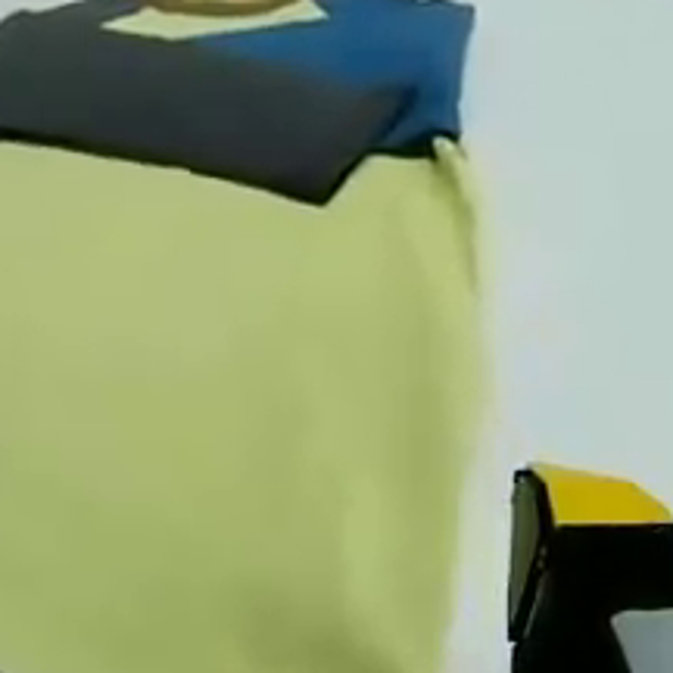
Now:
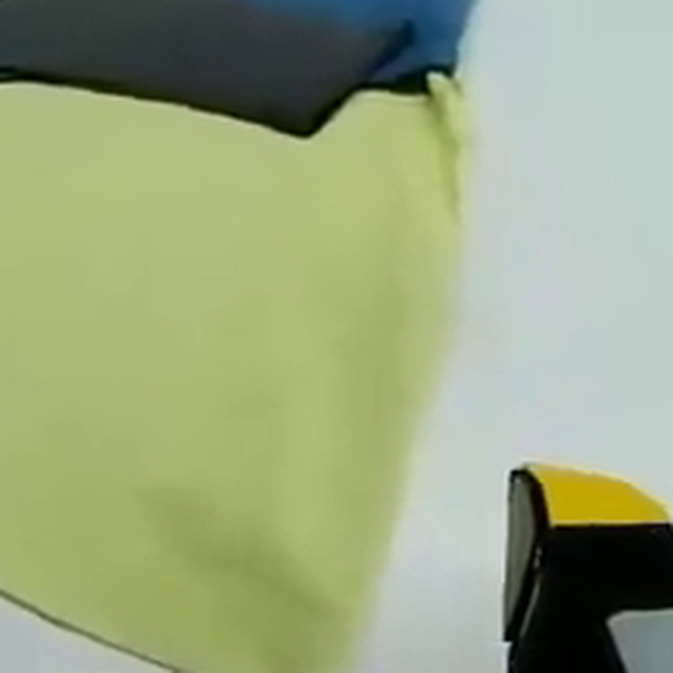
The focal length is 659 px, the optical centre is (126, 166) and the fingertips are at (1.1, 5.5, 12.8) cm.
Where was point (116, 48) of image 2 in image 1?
[109, 109]
